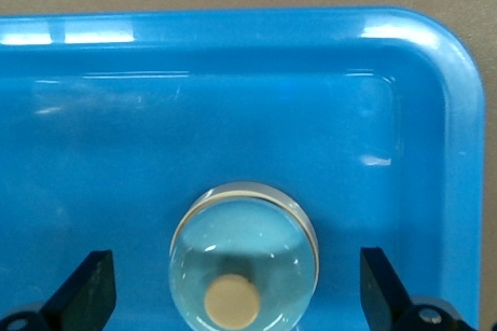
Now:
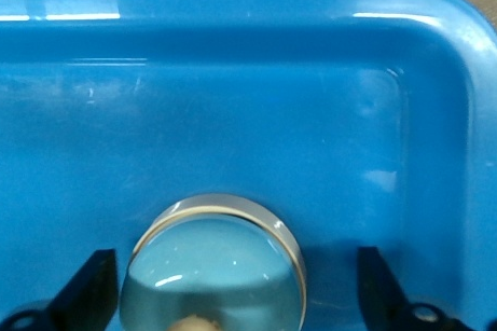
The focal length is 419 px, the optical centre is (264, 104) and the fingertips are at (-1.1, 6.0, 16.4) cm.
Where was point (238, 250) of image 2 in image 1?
[262, 225]
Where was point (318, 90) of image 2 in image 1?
[326, 95]
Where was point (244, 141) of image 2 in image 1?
[265, 138]
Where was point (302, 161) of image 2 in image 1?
[314, 154]
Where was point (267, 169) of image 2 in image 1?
[285, 161]
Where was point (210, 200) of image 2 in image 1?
[238, 186]
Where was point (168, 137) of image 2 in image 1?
[203, 135]
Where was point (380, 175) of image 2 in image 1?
[378, 163]
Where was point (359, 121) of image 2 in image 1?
[361, 120]
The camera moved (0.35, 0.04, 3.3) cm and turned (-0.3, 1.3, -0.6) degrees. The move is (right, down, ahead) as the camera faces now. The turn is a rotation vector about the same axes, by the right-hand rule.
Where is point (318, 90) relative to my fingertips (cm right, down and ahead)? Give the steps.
In image 1: (326, 95)
Lens distortion: small
Without the rotation = (326, 95) rotated by (0.3, -1.3, 0.6) degrees = (316, 93)
Parallax in y = 93 - 90 = 3 px, too small to triangulate
Depth: about 14.8 cm
Right of the camera = (x - centre x) * depth / focal length = (318 - 264) * 14.8 / 419 = 1.9 cm
Down from the camera = (y - centre y) * depth / focal length = (90 - 104) * 14.8 / 419 = -0.5 cm
From the fingertips = (right, down, depth) - fingertips = (1.9, -0.5, 14.8) - (-1.1, 6.0, 16.4) = (3.0, -6.5, -1.6) cm
Between the fingers? no
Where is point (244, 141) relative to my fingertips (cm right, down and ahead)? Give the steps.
In image 1: (265, 138)
Lens distortion: small
Without the rotation = (265, 138) rotated by (0.3, -1.3, 0.6) degrees = (255, 136)
Parallax in x = 255 - 244 = 11 px
Pixels from centre = 255 - 264 = -9 px
Depth = (focal length * move right - pixels from centre * move ahead) / parallax = (419 * 0.35 - (-9) * 3.3) / 11 = (146.65 - (-29.7)) / 11 = 176.35 / 11 = 16.0 cm
Right of the camera = (x - centre x) * depth / focal length = (244 - 264) * 16.0 / 419 = -0.8 cm
Down from the camera = (y - centre y) * depth / focal length = (141 - 104) * 16.0 / 419 = 1.4 cm
From the fingertips = (right, down, depth) - fingertips = (-0.8, 1.4, 16.0) - (-1.1, 6.0, 16.4) = (0.3, -4.6, -0.4) cm
Between the fingers? no
